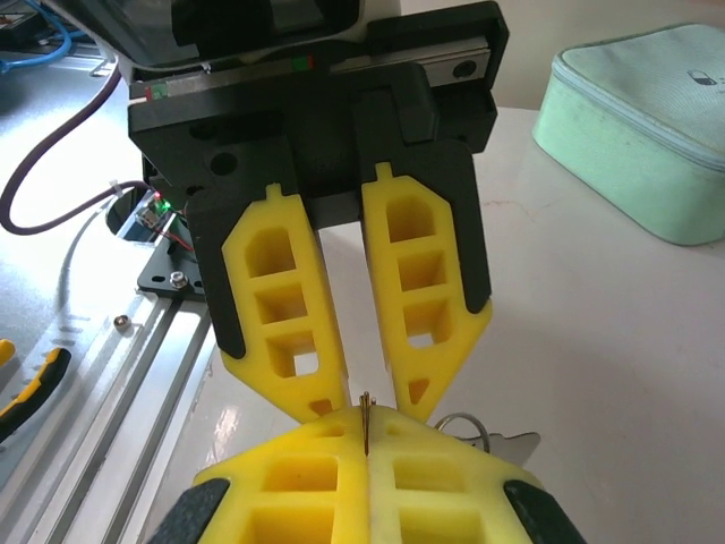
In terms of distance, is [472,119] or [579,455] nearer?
[472,119]

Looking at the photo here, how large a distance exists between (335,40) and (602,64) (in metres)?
0.44

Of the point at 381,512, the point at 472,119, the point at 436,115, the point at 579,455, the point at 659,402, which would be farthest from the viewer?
the point at 659,402

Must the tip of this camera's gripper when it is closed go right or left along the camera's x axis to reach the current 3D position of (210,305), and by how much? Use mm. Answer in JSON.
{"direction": "left", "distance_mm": 36}

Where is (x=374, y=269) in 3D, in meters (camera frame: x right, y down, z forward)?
(0.003, -0.001, 0.103)

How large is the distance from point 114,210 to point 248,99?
0.37m

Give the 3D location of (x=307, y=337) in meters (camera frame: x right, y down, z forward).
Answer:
(-0.012, 0.015, 0.104)

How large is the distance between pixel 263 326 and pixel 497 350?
0.26 metres

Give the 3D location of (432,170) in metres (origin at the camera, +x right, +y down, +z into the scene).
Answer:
(0.017, -0.024, 0.104)

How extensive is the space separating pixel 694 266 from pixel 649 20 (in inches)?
12.79

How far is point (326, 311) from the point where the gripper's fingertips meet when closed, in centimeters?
2.7

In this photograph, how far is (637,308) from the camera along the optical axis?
1.149 ft

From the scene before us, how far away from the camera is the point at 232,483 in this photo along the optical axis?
6.3 cm

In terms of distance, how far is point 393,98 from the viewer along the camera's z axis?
0.349 ft

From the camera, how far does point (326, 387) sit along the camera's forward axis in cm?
10.1

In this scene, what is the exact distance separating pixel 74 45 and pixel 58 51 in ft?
0.12

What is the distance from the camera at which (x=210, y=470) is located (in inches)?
2.63

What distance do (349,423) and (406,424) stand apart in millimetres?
10

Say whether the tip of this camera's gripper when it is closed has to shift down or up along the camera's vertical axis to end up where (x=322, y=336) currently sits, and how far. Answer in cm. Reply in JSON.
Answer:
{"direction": "up", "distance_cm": 1.9}

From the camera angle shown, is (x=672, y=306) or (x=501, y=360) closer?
(x=501, y=360)

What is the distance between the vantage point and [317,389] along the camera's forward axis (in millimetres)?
101

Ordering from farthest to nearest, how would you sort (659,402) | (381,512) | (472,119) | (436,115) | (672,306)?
(672,306), (659,402), (472,119), (436,115), (381,512)

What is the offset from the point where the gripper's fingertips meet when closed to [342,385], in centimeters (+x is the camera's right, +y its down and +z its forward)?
(-0.5, -0.8, 0.8)

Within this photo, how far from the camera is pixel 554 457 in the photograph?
0.27m

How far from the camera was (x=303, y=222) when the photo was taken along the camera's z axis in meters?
0.10

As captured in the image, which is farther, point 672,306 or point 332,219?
point 672,306

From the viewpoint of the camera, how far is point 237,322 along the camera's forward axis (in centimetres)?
10.1
